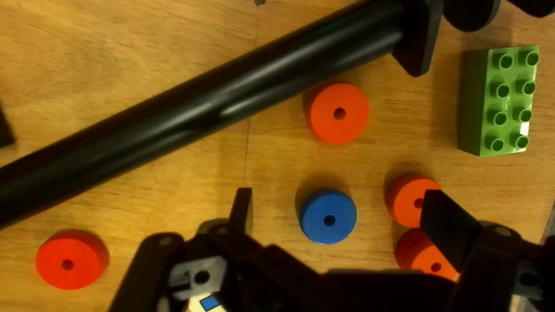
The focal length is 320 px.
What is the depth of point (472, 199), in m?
0.223
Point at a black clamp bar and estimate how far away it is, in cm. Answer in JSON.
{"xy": [208, 108], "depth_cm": 14.2}
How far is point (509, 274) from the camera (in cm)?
8.6
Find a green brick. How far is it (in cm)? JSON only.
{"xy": [505, 99], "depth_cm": 18.3}
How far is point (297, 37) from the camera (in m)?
0.140
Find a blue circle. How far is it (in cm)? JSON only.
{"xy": [328, 216], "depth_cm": 20.7}
